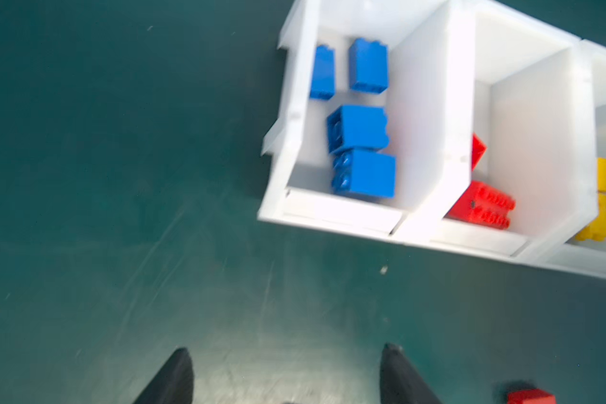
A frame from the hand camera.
**Question:** how much further does the gripper need to advance to be level with the blue lego near (366, 52)
Options: 23cm | 11cm
**Answer:** 23cm

**Question:** How far are you from the blue brick near (363, 170)? Measure from the fingertips.
Options: 37cm | 17cm | 25cm
**Answer:** 17cm

**Question:** From the wrist camera view, is the blue lego near (366, 52) on the gripper's left side?
Options: Yes | No
**Answer:** No

